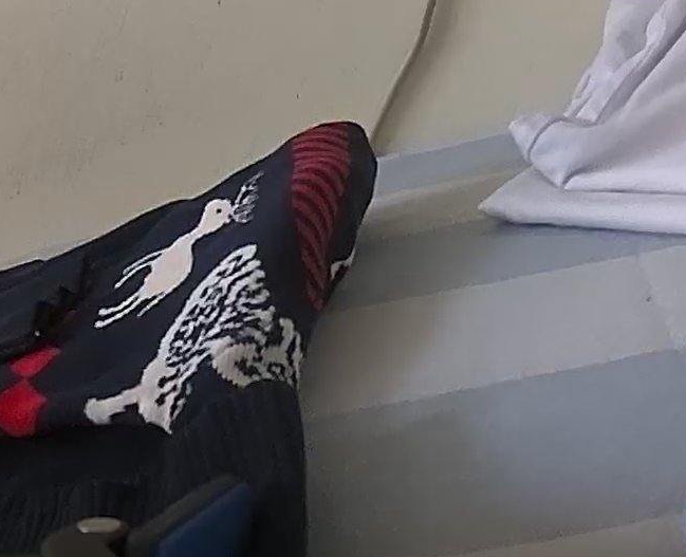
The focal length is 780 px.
[INFO] the surface at (253, 429) camera distance: 206 mm
[INFO] measured distance the surface at (474, 461) to the surface at (37, 359): 170 mm
[INFO] the surface at (143, 382) depth estimate: 245 mm
[INFO] camera depth of the surface at (134, 128): 503 mm
